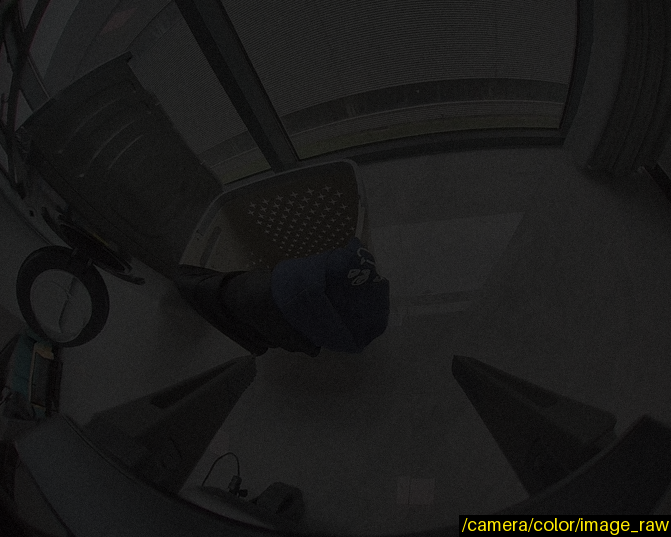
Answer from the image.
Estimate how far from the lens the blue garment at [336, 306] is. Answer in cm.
26.9 centimetres

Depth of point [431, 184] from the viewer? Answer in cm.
74.3 centimetres

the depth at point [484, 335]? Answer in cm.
44.6 centimetres

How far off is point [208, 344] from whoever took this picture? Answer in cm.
70.4 centimetres

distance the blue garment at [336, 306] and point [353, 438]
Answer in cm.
39.8 centimetres

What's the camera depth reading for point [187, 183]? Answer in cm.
56.6 centimetres

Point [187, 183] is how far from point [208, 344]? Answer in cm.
56.5 centimetres

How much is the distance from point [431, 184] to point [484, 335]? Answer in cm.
58.2 centimetres

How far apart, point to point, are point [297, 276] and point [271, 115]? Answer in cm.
90.6 centimetres

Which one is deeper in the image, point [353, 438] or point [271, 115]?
point [271, 115]

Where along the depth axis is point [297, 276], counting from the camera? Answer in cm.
26.0 centimetres

